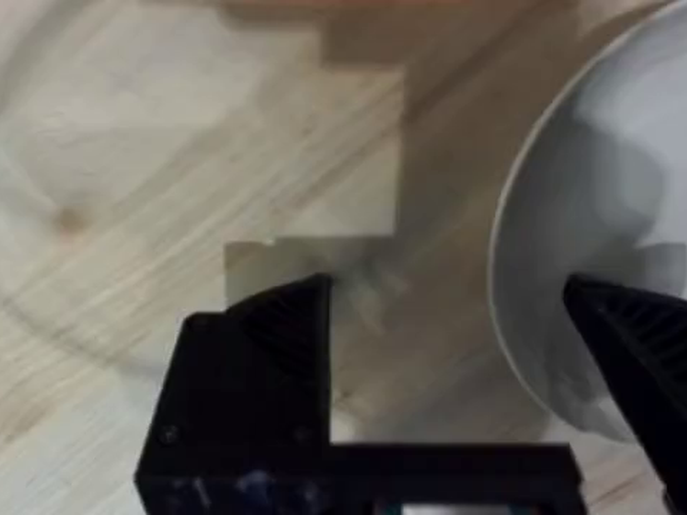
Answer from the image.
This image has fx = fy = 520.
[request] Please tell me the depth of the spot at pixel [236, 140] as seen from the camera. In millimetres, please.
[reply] ~189 millimetres.
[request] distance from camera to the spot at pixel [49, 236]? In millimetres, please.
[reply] ~194 millimetres.
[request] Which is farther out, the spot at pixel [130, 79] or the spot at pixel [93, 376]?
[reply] The spot at pixel [93, 376].
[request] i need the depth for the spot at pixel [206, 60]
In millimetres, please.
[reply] ~182 millimetres.
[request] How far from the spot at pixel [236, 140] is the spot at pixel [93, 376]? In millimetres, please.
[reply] ~113 millimetres.
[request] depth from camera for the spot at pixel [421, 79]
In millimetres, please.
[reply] ~188 millimetres.
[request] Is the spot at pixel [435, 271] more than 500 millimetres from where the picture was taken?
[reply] Nope.
